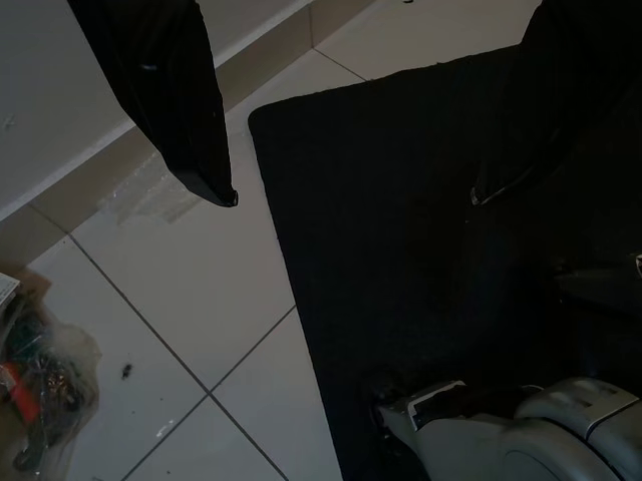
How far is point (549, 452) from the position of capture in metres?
0.204

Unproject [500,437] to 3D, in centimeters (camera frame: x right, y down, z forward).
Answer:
(10.4, 11.8, 23.8)

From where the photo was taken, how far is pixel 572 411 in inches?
8.57

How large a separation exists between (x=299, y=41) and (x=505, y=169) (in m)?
0.741

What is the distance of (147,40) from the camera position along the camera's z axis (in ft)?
0.210

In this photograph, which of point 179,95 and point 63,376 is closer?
point 179,95

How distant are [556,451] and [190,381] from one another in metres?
0.450

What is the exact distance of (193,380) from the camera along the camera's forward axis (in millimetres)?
538

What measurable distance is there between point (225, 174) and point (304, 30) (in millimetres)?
735

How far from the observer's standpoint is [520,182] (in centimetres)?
9.2

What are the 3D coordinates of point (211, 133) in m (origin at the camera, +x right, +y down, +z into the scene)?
(-0.024, -0.023, 0.090)

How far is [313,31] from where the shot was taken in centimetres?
75.2

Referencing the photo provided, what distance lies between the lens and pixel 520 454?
0.726 ft

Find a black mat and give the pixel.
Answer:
(421,261)

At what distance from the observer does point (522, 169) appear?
8.9cm

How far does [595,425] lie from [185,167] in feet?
0.761

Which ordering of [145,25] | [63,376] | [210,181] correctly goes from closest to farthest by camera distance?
1. [145,25]
2. [210,181]
3. [63,376]

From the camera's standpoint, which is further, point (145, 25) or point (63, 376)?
point (63, 376)
